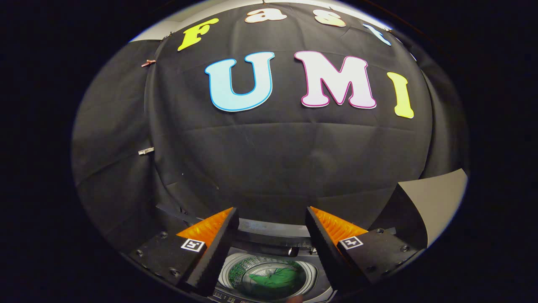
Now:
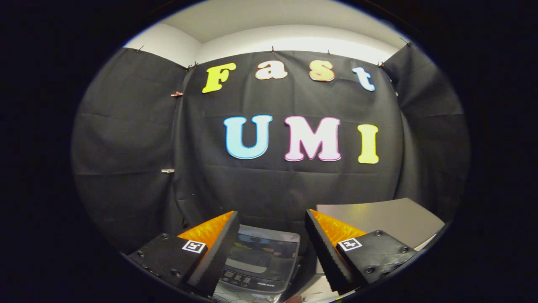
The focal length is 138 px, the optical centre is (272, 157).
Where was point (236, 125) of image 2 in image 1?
[223, 70]
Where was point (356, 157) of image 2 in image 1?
[392, 108]
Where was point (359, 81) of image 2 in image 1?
[374, 34]
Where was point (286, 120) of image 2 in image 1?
[297, 55]
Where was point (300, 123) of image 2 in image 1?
[317, 59]
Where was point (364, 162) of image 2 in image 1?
[401, 115]
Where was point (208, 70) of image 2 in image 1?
[185, 31]
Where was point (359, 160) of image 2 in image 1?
[396, 111]
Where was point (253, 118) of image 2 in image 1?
[246, 58]
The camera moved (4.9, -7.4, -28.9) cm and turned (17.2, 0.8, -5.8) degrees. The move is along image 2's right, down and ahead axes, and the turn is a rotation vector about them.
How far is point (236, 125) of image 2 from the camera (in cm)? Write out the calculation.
Same point in image 1: (223, 70)
Lens distortion: too large to triangulate
Estimated depth: about 88.4 cm
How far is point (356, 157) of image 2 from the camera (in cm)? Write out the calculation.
Same point in image 1: (392, 108)
Lens distortion: too large to triangulate
Estimated depth: about 78.5 cm
